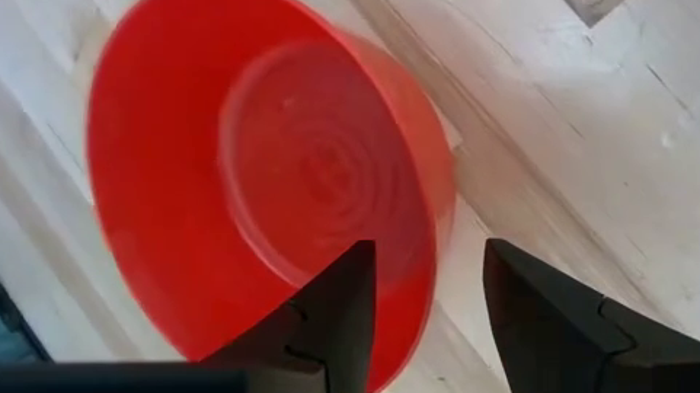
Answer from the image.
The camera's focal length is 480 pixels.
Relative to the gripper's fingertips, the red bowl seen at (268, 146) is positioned 5.5 centimeters left, 1.1 centimeters up and 6.4 centimeters forward.
